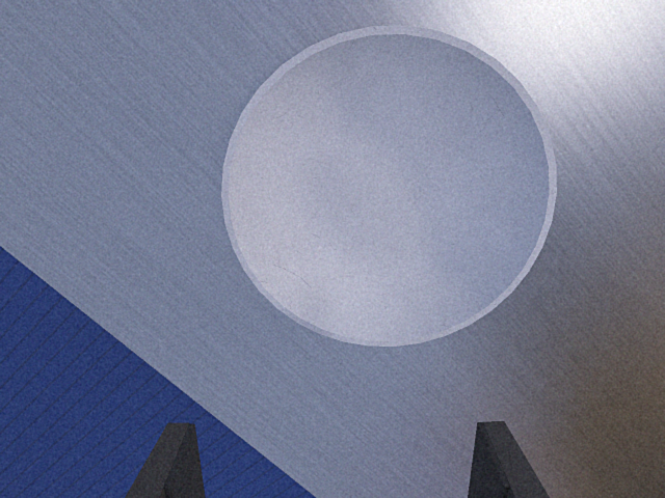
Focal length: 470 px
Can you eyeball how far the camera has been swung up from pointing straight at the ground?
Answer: around 23°
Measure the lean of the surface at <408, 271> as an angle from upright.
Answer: around 68°
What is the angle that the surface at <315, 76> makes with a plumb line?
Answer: around 41°
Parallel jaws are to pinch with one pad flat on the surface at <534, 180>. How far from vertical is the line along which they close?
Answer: around 56°
